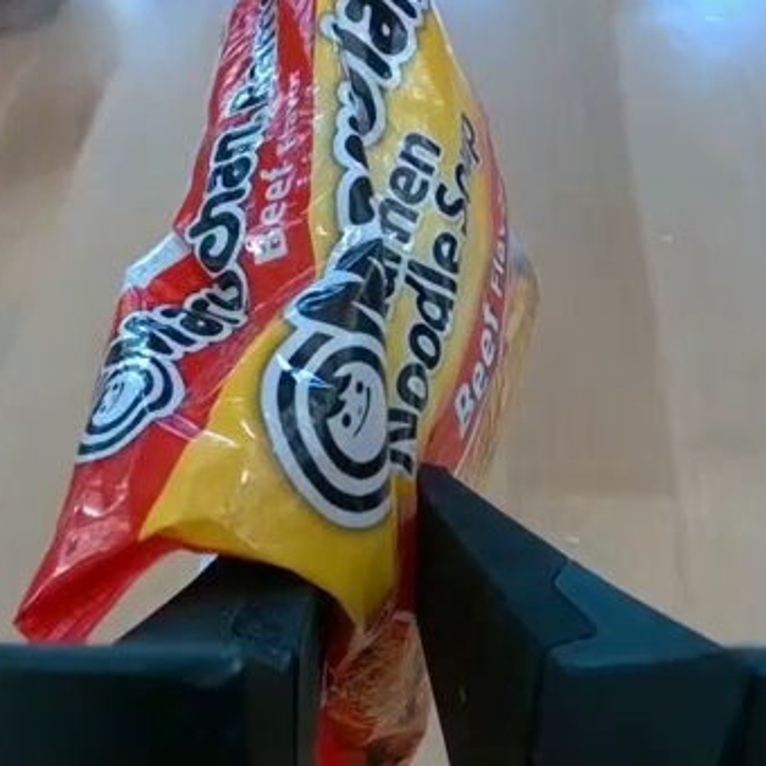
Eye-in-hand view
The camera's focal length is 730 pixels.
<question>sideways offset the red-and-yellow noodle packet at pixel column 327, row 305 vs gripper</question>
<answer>0.6 cm to the left</answer>
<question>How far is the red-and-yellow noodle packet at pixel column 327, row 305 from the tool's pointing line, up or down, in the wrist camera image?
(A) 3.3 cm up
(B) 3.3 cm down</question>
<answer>(A)</answer>
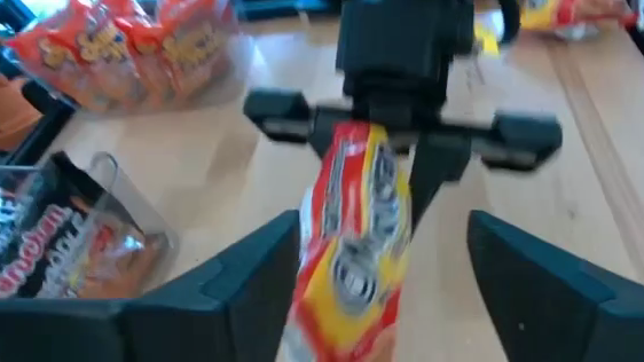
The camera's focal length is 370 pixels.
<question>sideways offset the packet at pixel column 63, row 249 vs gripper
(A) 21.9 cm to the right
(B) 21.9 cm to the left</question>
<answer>(B)</answer>
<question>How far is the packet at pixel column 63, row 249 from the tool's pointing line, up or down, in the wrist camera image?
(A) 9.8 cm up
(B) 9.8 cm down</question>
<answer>(B)</answer>
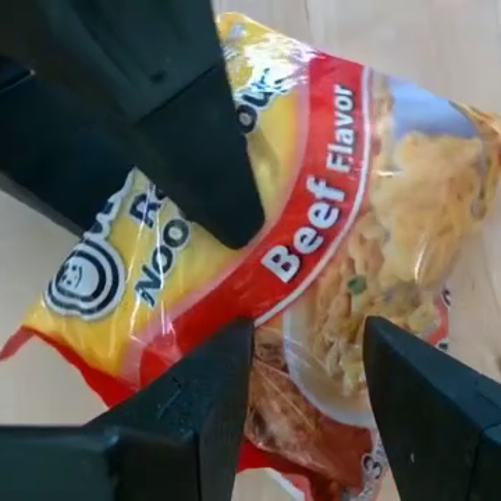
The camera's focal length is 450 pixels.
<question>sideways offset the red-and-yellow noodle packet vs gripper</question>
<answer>1.9 cm to the right</answer>
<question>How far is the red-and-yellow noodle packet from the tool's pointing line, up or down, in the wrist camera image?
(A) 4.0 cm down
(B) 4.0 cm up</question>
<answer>(B)</answer>
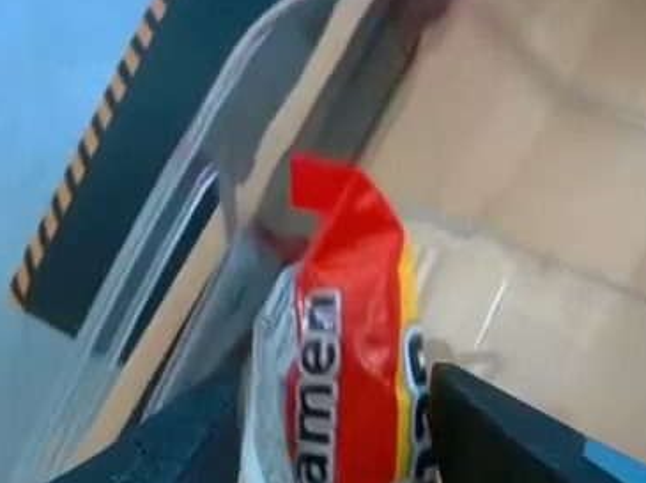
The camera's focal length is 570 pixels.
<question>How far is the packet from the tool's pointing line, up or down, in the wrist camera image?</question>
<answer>0.4 cm down</answer>
